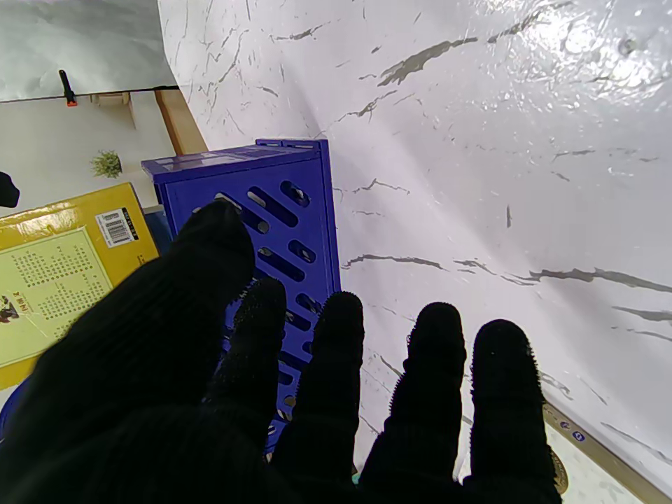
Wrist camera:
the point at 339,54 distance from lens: 24.8cm.
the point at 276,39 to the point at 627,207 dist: 29.5cm.
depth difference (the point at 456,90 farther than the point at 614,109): 5.1cm.
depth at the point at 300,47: 29.1cm.
